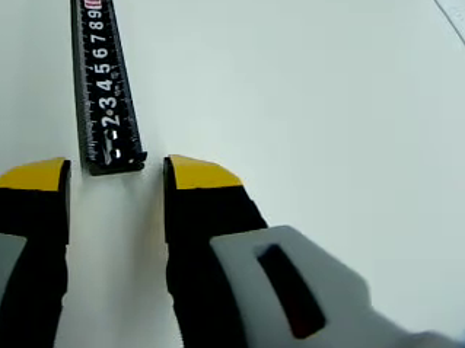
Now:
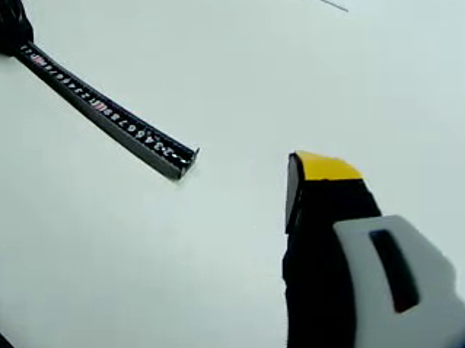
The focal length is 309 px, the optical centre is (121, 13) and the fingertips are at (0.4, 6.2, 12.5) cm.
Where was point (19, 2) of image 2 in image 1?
out of view
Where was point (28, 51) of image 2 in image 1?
out of view
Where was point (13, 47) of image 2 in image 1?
out of view
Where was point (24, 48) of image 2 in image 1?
out of view
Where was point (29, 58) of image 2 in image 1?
out of view
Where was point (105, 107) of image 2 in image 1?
[99, 6]
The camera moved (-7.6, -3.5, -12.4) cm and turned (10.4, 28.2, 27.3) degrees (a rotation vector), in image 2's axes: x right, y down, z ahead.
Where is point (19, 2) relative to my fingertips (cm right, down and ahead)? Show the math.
In image 1: out of view, so can't triangulate
Depth by eye ≈ 34.8 cm
Right of the camera ≈ -11.9 cm
Down from the camera ≈ -1.3 cm
Offset = (right, down, depth) − fingertips = (-11.9, -1.3, 34.8) − (0.4, 6.2, 12.5) = (-12.3, -7.5, 22.3) cm
Would closing now pinch that exact spot? no
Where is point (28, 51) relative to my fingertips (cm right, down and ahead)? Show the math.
In image 1: out of view, so can't triangulate
Depth by eye ≈ 35.1 cm
Right of the camera ≈ -11.0 cm
Down from the camera ≈ 4.6 cm
Offset = (right, down, depth) − fingertips = (-11.0, 4.6, 35.1) − (0.4, 6.2, 12.5) = (-11.4, -1.6, 22.6) cm
Would closing now pinch that exact spot? no
